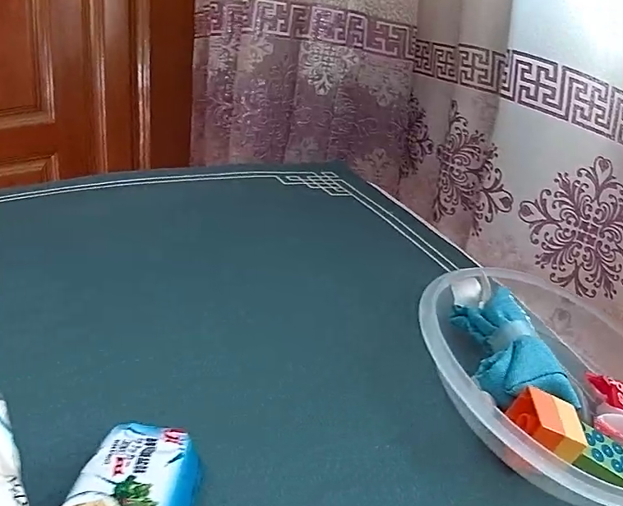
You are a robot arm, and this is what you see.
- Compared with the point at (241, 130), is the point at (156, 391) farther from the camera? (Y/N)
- N
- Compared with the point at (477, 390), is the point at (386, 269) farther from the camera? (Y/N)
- Y
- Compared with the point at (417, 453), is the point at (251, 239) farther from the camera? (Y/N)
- Y
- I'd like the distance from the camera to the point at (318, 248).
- approx. 43.7 centimetres
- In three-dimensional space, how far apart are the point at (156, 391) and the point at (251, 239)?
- approx. 20.1 centimetres
